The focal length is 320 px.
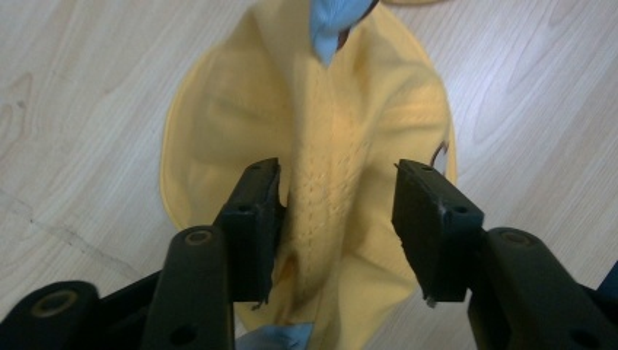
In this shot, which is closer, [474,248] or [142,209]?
[474,248]

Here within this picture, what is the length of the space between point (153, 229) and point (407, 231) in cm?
18.4

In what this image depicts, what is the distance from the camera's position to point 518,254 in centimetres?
6.4

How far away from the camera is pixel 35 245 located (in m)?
0.219

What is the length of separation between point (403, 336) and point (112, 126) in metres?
0.244

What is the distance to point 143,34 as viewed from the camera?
20.8 cm

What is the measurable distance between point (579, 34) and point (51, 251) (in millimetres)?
382

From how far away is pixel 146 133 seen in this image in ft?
0.696

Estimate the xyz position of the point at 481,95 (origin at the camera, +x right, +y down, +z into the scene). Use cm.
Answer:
(11.3, -5.2, 20.5)

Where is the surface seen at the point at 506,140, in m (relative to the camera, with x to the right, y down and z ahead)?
(0.130, -0.023, 0.207)

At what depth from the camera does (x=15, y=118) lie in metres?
0.214

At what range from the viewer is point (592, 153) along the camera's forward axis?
0.206 m

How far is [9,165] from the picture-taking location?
216mm

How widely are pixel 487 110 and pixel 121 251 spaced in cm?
26.5

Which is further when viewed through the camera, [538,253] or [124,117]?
[124,117]

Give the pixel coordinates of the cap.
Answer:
(325, 190)

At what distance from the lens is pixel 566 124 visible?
205mm
